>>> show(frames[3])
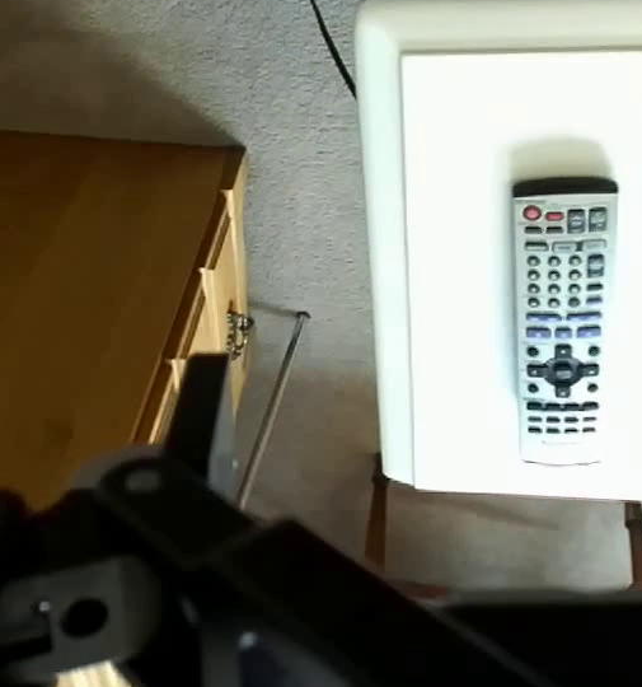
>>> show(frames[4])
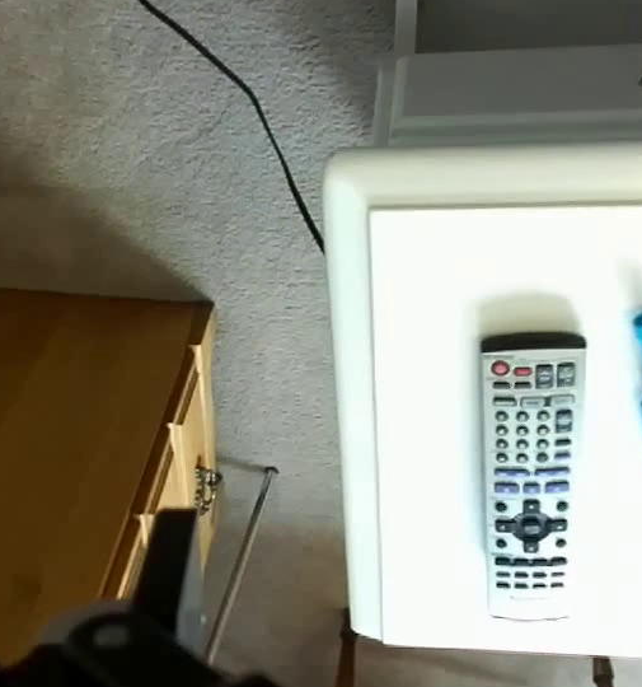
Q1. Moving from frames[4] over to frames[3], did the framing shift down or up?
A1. down

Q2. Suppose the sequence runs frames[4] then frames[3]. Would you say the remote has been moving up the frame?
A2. yes

